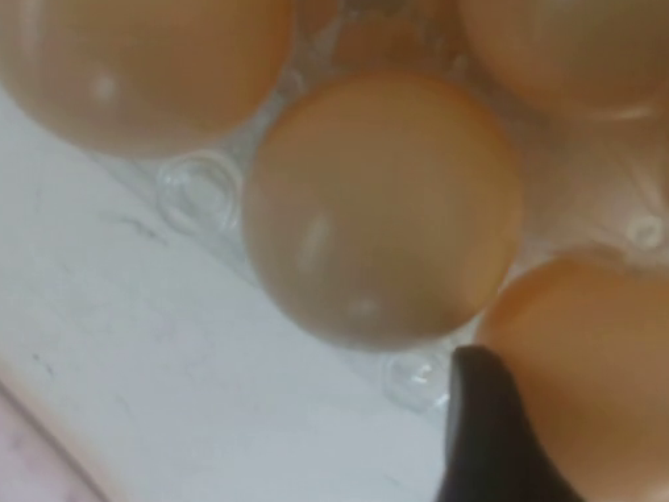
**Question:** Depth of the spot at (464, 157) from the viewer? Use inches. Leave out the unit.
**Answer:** 5

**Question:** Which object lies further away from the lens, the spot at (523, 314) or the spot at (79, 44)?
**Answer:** spot at (523, 314)

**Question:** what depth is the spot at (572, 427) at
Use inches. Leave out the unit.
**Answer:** 5

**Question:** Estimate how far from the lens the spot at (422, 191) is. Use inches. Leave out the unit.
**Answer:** 5

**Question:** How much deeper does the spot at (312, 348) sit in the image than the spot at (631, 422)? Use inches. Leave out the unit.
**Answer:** 2

